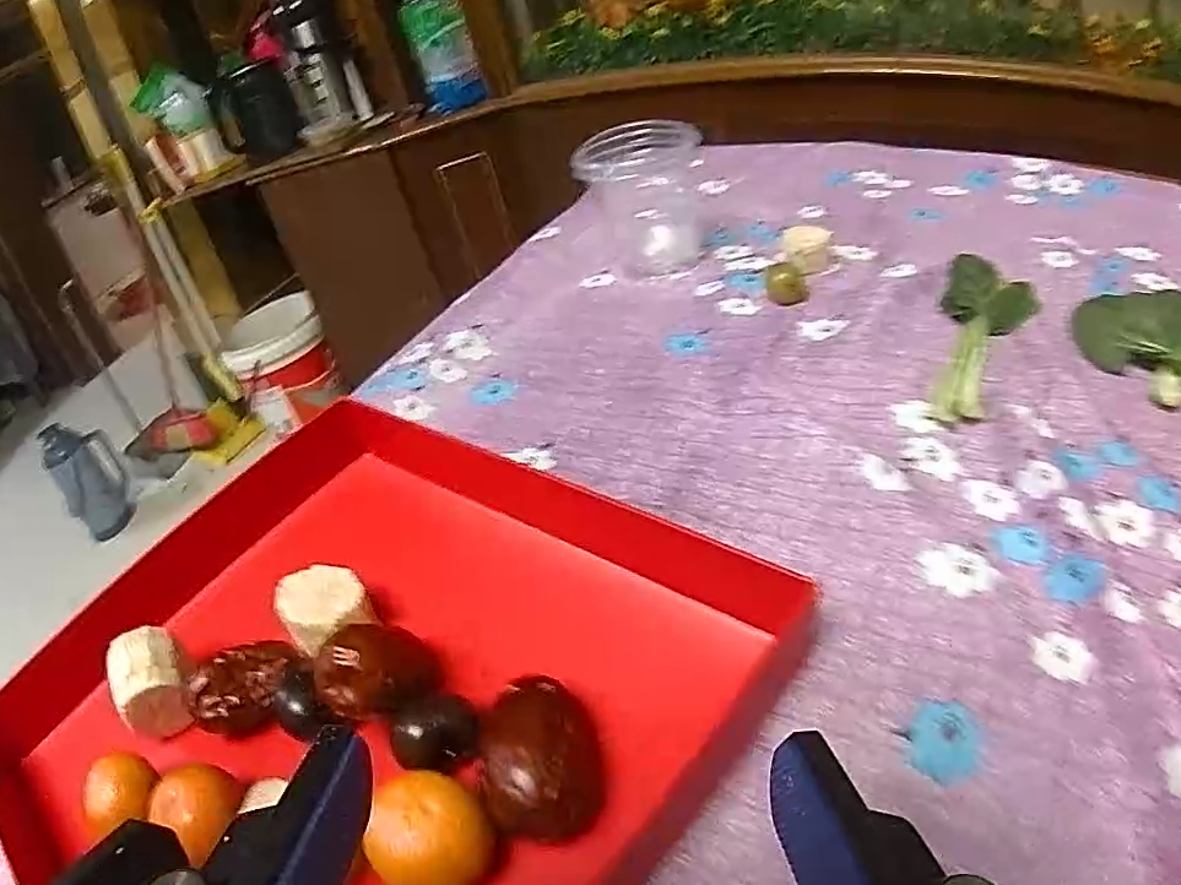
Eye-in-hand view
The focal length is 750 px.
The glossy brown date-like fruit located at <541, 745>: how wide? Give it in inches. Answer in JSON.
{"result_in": 1.2}

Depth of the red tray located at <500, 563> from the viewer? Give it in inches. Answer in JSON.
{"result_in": 11.1}

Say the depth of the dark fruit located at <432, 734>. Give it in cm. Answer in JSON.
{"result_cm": 21.1}

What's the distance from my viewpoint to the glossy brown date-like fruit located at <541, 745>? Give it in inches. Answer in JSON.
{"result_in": 7.6}

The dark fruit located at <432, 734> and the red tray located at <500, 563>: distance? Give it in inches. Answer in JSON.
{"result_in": 3.4}

